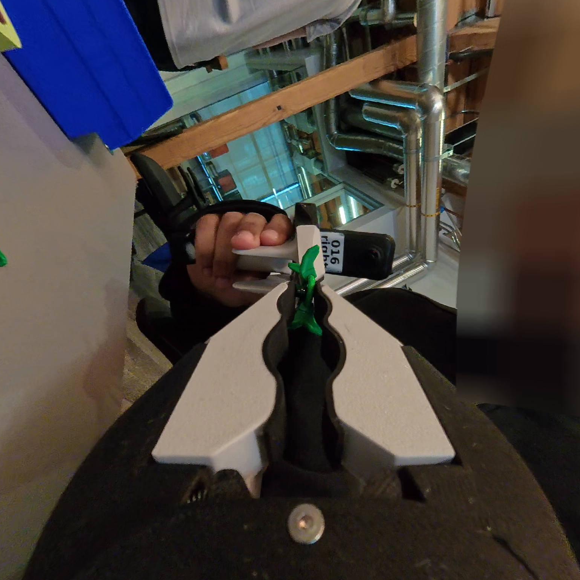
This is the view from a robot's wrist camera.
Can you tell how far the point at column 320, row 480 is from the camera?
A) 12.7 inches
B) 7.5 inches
B)
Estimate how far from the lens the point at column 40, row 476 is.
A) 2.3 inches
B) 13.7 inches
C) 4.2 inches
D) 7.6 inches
C)
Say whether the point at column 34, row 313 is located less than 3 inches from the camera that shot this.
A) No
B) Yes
A)
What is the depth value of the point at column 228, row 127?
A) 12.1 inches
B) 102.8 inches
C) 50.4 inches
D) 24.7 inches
B)
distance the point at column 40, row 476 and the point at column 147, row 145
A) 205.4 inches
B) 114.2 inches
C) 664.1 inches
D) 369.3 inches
B)
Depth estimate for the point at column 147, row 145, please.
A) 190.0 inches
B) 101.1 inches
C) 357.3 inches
B)
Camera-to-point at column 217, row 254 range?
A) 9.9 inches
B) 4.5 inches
A)
